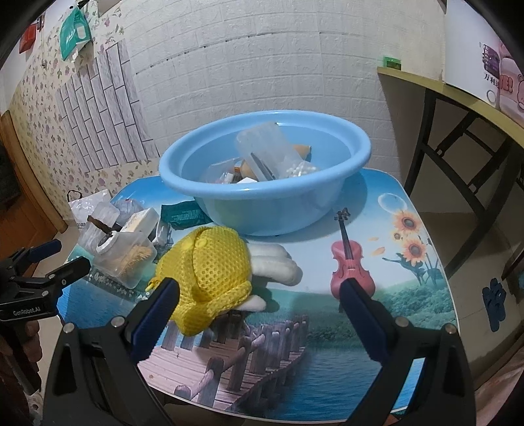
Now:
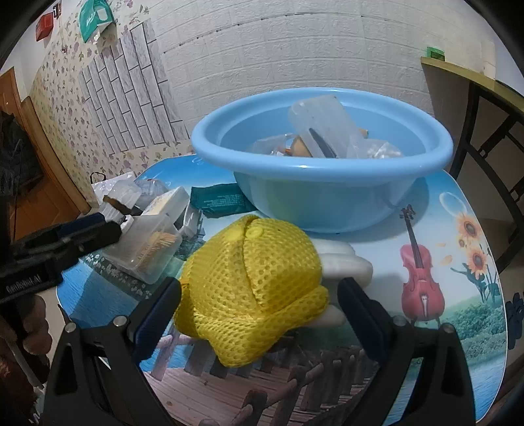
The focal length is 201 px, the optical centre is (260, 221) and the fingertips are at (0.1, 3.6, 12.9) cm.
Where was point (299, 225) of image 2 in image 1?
[241, 233]
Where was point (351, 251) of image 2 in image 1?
[281, 252]
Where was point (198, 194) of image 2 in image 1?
[166, 211]
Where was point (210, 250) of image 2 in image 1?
[172, 256]
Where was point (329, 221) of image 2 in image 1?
[267, 226]
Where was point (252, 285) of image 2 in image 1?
[198, 281]
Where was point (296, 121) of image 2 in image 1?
[241, 148]
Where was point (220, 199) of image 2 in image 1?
[184, 214]
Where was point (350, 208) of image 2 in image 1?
[283, 215]
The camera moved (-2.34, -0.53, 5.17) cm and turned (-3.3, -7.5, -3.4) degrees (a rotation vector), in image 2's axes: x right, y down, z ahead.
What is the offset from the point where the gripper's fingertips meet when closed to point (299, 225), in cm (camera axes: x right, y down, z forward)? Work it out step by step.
In image 1: (241, 233)
Lens distortion: small
With the camera's turn undone = (241, 233) rotated by (3.3, 7.5, 3.4) degrees = (267, 221)
Shift in x = 267 - 299 = -32 px
Pixels from centre = 267 - 260 = 7 px
Depth = (focal length * move right - pixels from centre * move ahead) / shift = (201 * (-2.34) - 7 * 5.17) / (-32) = (-470.34 - 36.19) / (-32) = -506.53 / (-32) = 15.8 cm
Right of the camera = (x - centre x) * depth / focal length = (299 - 260) * 15.8 / 201 = 3.1 cm
Down from the camera = (y - centre y) * depth / focal length = (225 - 221) * 15.8 / 201 = 0.3 cm
From the fingertips = (right, down, depth) - fingertips = (3.1, 0.3, 15.8) - (0.1, 3.6, 12.9) = (3.0, -3.3, 2.9) cm
If I closed now, would that point be between the fingertips? no
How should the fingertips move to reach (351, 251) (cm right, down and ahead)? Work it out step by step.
In image 1: (281, 252)
Lens distortion: too large to triangulate
Depth by eye ≈ 12.1 cm
Right of the camera ≈ 6.0 cm
Down from the camera ≈ 2.0 cm
From the fingertips = (right, down, depth) - fingertips = (6.0, 2.0, 12.1) - (0.1, 3.6, 12.9) = (5.9, -1.6, -0.8) cm
If I closed now, would that point be between the fingertips? no
